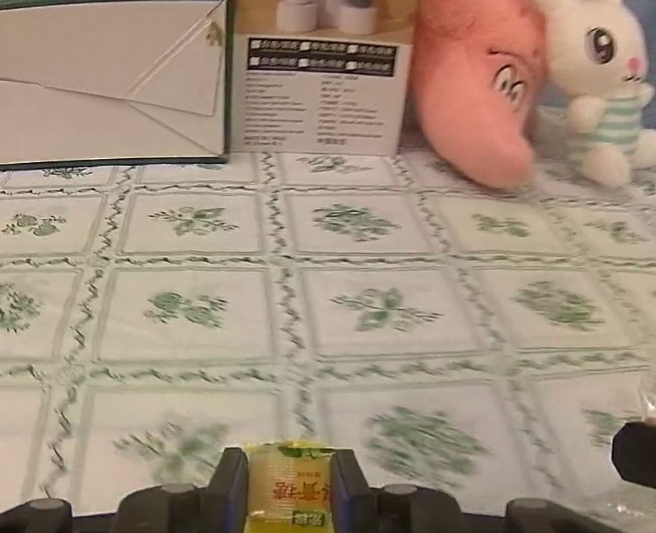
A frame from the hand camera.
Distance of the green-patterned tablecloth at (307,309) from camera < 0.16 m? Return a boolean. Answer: False
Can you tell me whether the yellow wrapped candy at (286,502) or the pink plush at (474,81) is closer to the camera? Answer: The yellow wrapped candy
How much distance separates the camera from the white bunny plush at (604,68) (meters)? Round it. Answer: 0.44 m
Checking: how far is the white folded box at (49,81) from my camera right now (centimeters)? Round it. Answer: 38 cm
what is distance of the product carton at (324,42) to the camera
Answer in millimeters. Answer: 425 mm
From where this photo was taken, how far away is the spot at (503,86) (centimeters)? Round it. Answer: 47 cm
